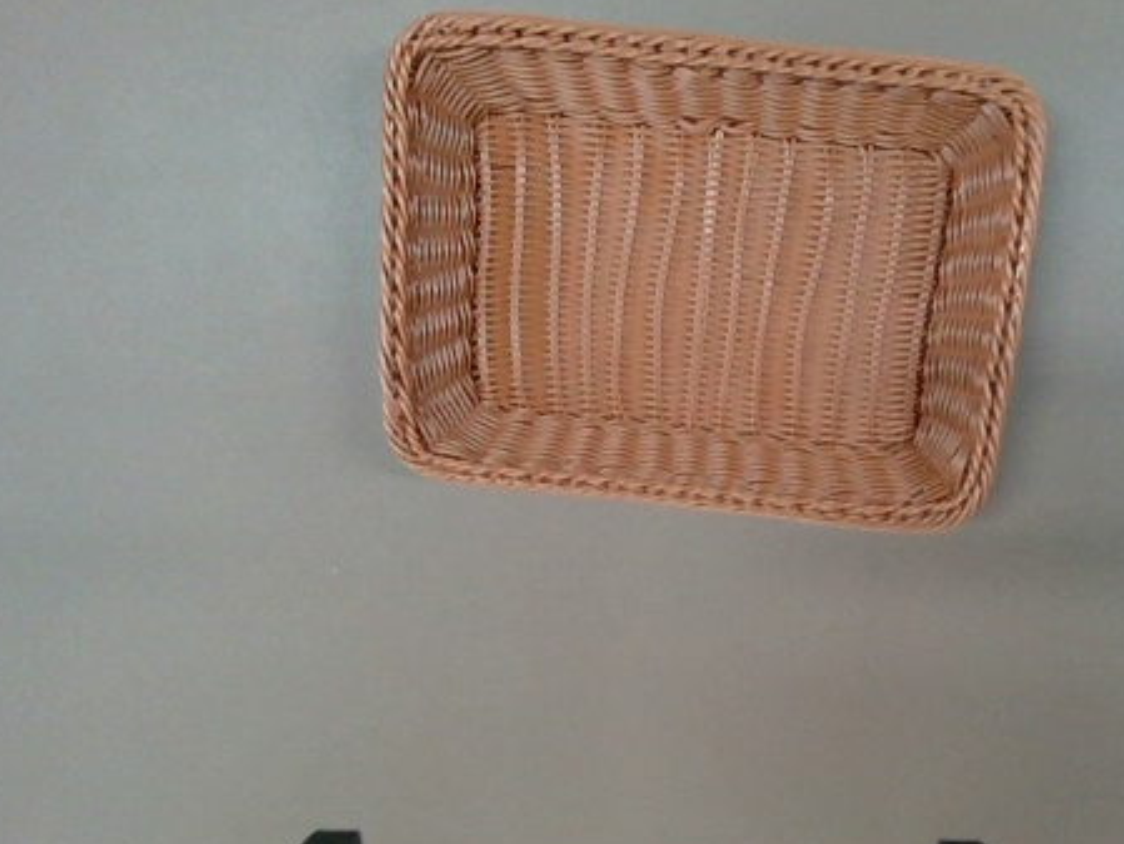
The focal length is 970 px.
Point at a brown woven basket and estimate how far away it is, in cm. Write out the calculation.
Location: (699, 271)
Opposite edges: (385, 239), (1020, 305)
Size in pixels = √((1020 − 385)² + (305 − 239)²) = 638 px
Real size ≈ 34.4 cm
Distance = focal length × real size ÷ size in pixels = 970 × 34.4 ÷ 638 = 52.3 cm
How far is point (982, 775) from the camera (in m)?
0.653
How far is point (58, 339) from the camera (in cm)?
60.1
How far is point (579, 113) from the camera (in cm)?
55.3
